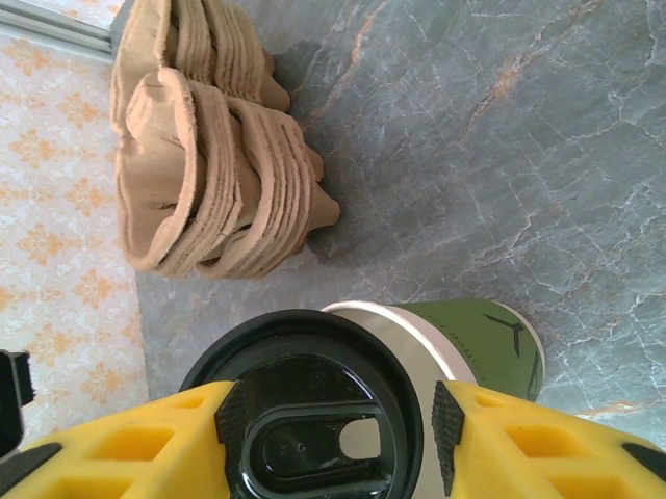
> Ignoring left-right and up-down, how far ahead of the fingers along the approach axis is the lid, in mm?
The approach-axis offset between the TCP and the lid is 31 mm.
> What lateral correction lines the TCP up with the lid, in mm?
Relative to the jaws, the side-to-side position of the lid is 8 mm left.
